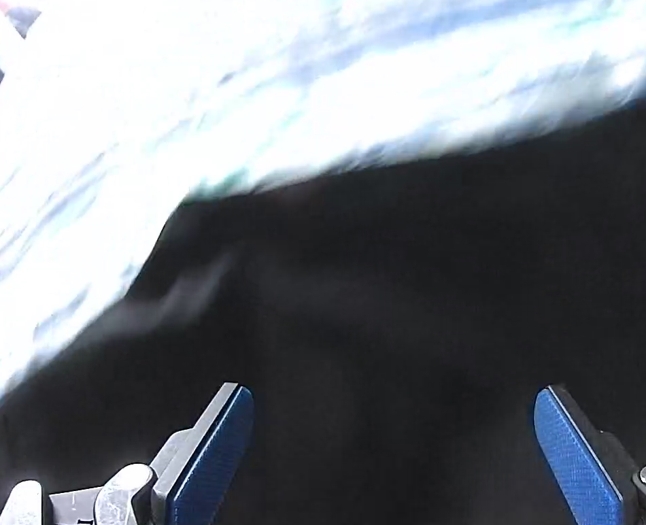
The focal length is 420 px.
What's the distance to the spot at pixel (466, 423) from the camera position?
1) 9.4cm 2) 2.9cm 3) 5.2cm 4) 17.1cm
4) 17.1cm
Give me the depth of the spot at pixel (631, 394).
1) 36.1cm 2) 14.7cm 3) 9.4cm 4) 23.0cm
2) 14.7cm
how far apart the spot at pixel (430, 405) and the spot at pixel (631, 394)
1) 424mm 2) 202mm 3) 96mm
3) 96mm
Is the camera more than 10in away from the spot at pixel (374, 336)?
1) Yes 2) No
2) No
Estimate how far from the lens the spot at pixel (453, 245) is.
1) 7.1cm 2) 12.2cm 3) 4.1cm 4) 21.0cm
4) 21.0cm
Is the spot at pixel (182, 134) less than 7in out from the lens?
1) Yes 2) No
2) No
